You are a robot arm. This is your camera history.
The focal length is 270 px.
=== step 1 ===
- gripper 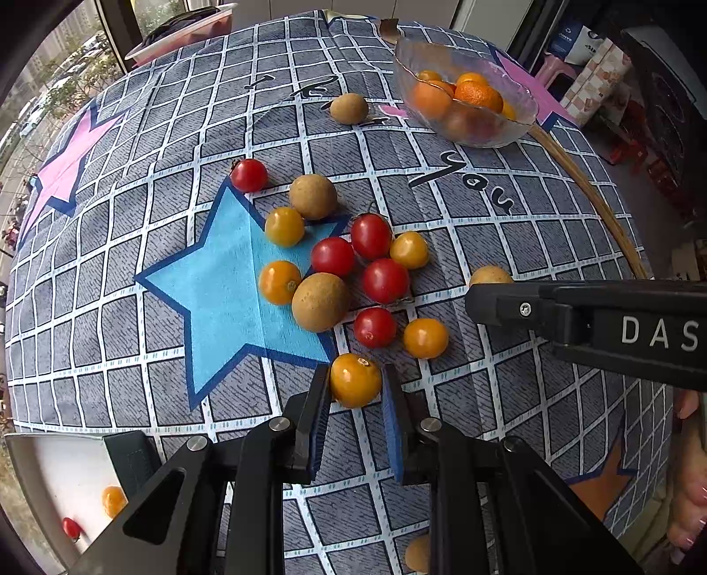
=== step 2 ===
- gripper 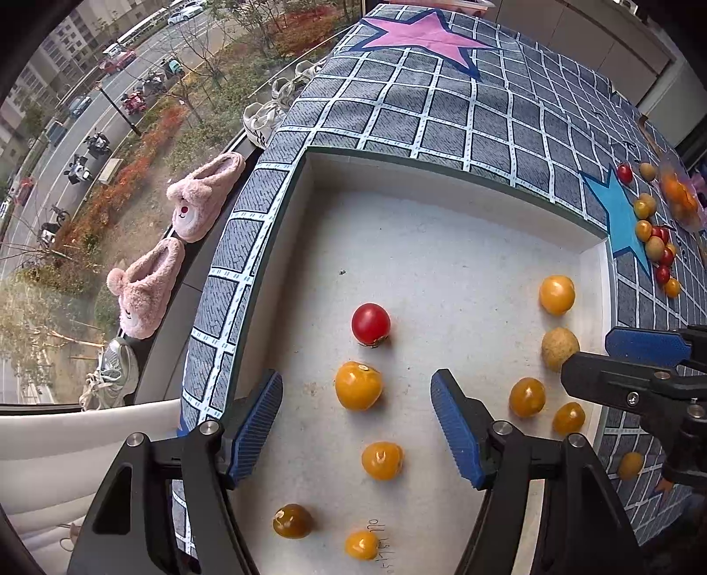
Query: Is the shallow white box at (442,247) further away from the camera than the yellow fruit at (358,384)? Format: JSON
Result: {"result": true}
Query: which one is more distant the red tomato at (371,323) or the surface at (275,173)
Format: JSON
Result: {"result": "surface at (275,173)"}
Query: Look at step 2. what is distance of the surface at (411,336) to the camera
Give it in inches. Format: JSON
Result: {"result_in": 5.9}
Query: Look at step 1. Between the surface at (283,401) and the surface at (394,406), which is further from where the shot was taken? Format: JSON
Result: {"result": "surface at (283,401)"}
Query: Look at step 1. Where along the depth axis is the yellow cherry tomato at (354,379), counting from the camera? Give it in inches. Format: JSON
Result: {"result_in": 4.3}
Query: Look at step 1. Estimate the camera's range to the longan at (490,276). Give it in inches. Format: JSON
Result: {"result_in": 4.9}
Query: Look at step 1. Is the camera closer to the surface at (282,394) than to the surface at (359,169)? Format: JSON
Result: {"result": true}
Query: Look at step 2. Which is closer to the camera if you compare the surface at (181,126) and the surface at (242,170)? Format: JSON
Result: {"result": "surface at (242,170)"}
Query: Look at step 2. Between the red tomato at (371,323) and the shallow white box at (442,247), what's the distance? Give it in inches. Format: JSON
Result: {"result_in": 2.7}
